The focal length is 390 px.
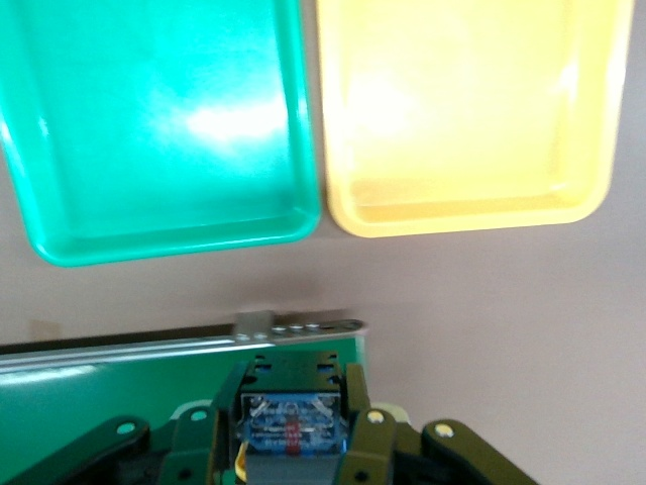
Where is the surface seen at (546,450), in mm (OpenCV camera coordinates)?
(267, 249, 468)

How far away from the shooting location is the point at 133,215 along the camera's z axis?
35.9 cm

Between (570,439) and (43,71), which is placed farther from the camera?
(570,439)

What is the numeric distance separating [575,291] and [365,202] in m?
0.255

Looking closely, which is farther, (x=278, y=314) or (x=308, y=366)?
(x=278, y=314)

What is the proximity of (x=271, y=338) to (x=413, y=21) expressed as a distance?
0.303m

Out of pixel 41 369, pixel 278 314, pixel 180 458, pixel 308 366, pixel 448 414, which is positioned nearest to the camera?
pixel 180 458

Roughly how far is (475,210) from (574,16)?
0.195 meters

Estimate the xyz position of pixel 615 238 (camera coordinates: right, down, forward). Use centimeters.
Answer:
(30.7, -0.6, 41.1)

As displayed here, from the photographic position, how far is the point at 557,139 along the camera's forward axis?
37.9 centimetres

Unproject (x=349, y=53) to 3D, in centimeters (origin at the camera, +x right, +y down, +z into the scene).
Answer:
(2.1, -16.8, 34.3)

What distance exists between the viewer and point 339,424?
0.130 meters

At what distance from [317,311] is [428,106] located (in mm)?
225

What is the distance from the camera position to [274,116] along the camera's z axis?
350mm

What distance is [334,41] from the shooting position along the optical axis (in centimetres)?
31.7

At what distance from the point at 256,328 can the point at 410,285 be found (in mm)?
161

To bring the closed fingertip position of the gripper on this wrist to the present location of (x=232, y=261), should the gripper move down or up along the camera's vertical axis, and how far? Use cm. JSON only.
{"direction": "up", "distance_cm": 4.3}

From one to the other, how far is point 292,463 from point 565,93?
1.319ft

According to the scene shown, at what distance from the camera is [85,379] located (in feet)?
1.045

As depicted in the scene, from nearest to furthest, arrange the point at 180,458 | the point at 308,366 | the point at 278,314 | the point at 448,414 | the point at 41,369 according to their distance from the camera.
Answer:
the point at 180,458 < the point at 308,366 < the point at 41,369 < the point at 278,314 < the point at 448,414

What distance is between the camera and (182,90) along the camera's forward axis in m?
0.339

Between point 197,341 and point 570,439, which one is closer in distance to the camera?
point 197,341

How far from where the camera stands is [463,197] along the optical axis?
1.259 ft

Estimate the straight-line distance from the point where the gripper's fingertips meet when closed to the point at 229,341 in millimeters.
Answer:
188

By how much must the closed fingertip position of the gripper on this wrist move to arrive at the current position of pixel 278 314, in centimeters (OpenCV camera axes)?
(-3.7, 1.2, 23.2)

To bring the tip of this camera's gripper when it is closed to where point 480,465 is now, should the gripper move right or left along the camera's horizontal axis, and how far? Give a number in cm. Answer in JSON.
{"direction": "right", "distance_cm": 4.9}

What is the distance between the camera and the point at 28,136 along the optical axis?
0.326 m
